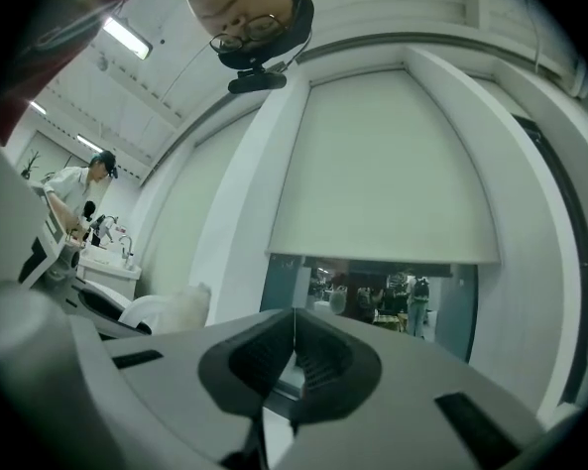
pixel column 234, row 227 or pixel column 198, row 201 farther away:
pixel column 198, row 201
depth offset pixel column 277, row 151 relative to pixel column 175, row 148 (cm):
-142
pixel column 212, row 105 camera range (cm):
135
